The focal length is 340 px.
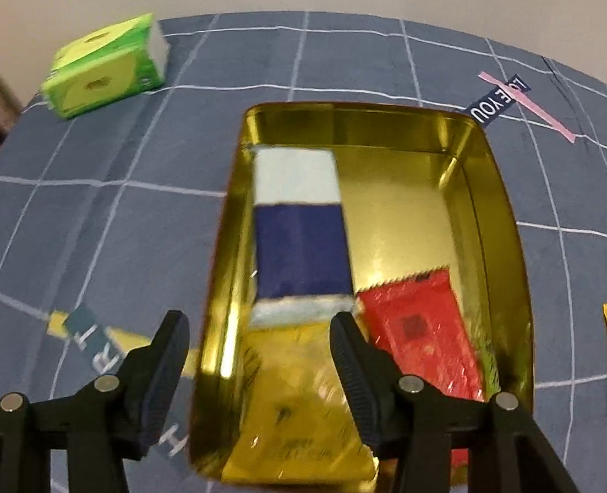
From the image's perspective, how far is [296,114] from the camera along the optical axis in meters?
0.233

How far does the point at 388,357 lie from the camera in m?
0.091

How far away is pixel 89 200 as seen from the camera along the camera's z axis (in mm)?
252

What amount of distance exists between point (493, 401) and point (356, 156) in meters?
0.221

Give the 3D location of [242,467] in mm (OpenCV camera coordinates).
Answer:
(-24, 103, 130)

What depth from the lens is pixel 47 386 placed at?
181mm

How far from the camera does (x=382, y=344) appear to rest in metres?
0.167

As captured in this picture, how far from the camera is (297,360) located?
0.155 m

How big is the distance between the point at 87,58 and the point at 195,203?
0.216 metres

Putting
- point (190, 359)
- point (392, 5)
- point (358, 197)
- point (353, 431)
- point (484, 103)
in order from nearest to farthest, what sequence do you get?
1. point (353, 431)
2. point (190, 359)
3. point (358, 197)
4. point (484, 103)
5. point (392, 5)

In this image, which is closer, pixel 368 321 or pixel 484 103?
pixel 368 321

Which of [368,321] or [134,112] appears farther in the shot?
[134,112]

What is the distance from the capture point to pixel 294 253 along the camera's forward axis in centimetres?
18.5

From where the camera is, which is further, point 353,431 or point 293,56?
point 293,56

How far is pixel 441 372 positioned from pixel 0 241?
1.268 feet

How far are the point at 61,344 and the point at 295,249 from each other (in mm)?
187

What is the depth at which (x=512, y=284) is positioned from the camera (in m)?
0.179

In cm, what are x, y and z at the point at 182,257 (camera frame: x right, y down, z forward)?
(-8.5, 0.8, 22.8)

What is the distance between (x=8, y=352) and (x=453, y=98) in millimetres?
476

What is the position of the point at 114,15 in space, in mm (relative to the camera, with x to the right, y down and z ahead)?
(-290, -370, 381)

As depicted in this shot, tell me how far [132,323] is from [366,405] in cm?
18.4

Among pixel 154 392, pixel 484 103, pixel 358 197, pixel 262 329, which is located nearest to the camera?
pixel 154 392

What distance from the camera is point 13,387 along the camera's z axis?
0.177m
